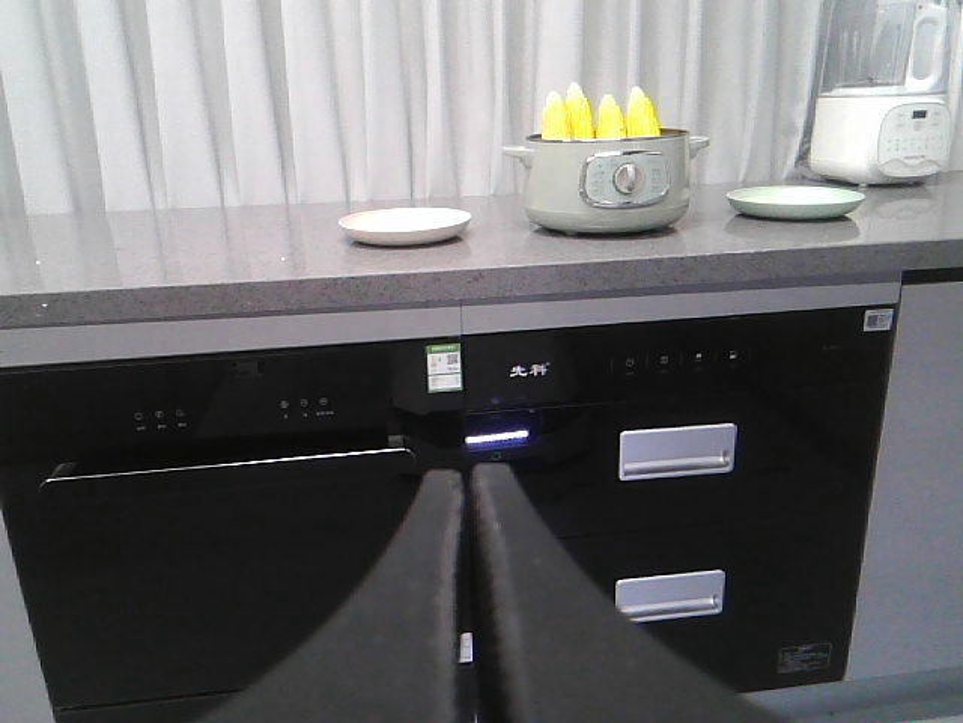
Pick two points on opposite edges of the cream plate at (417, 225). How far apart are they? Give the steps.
Physical size ≈ 17.4 cm
Edges: (343, 229), (467, 223)
Size in pixels = √((467 - 343)² + (229 - 223)²) = 124 px
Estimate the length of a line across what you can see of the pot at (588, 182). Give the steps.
Physical size ≈ 22.7 cm
Edges: (526, 186), (688, 178)
Size in pixels = √((688 - 526)² + (186 - 178)²) = 162 px
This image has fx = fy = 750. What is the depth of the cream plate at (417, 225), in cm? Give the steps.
Distance = focal length · physical size / size in pixels = 750 · 17.4 / 124 = 105.2 cm
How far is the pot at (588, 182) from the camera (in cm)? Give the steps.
Distance = focal length · physical size / size in pixels = 750 · 22.7 / 162 = 105.1 cm
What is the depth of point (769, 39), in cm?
148.6
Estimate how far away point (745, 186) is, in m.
1.532
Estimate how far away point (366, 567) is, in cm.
103.2
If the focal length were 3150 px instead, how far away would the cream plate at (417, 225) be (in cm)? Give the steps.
Distance = focal length · physical size / size in pixels = 3150 · 17.4 / 124 = 442.0 cm
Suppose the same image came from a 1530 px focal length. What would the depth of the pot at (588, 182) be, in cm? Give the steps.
Distance = focal length · physical size / size in pixels = 1530 · 22.7 / 162 = 214.4 cm
